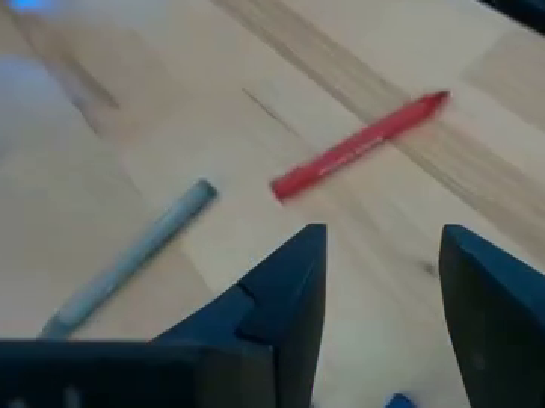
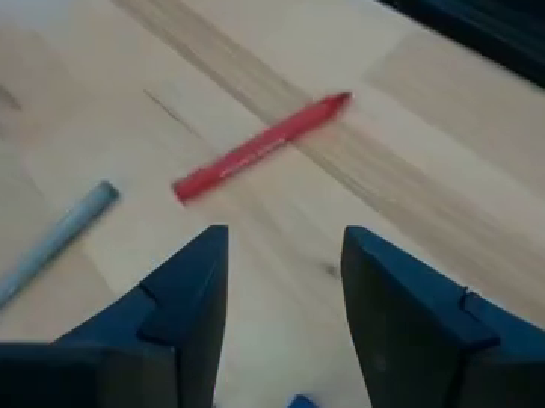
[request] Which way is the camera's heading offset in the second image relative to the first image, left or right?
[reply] right
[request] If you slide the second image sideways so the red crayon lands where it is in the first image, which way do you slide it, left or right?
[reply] right
